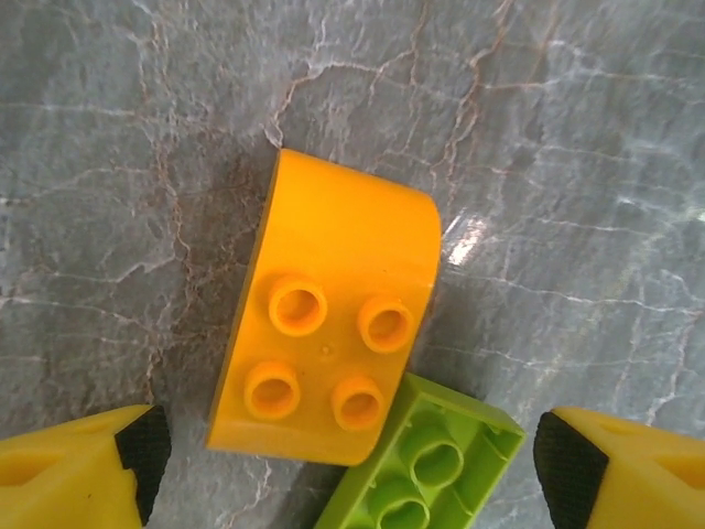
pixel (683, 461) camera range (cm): 7.0
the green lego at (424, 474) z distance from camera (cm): 10.1
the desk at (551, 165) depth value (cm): 9.9
